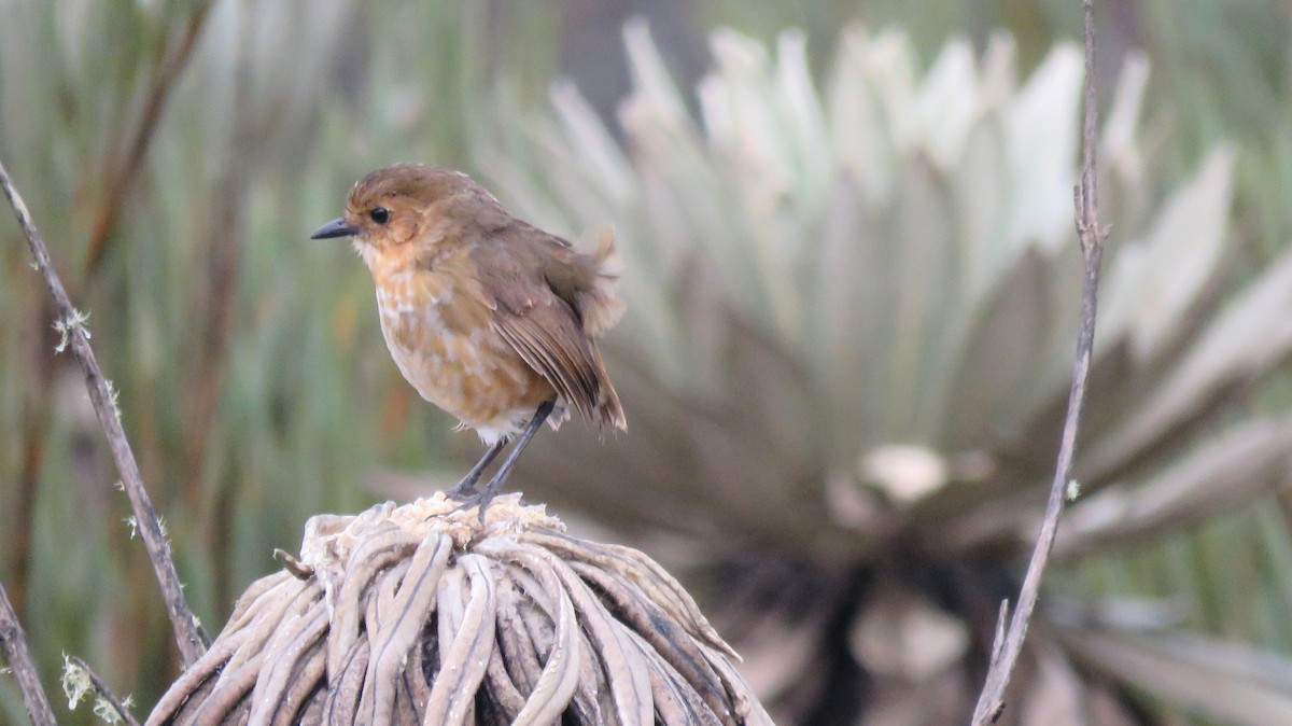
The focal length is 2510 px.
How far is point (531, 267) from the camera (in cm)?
107.0
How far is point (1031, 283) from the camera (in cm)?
138.9
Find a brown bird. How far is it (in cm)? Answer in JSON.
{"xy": [483, 309], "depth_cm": 105.7}
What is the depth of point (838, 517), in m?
1.429
